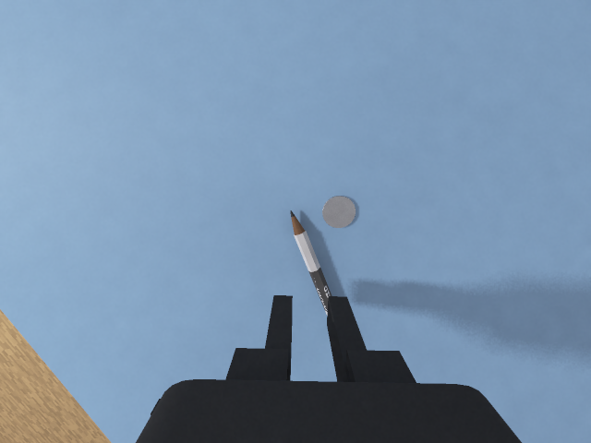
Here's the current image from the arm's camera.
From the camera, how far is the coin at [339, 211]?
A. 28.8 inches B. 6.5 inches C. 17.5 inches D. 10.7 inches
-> B.
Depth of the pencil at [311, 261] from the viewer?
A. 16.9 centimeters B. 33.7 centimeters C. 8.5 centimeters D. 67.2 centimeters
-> A.
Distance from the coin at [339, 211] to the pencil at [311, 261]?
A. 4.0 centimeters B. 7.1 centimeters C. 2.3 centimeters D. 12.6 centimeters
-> A.
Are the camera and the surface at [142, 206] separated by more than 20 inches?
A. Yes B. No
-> B.
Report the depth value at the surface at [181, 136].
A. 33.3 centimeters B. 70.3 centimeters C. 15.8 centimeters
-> C.
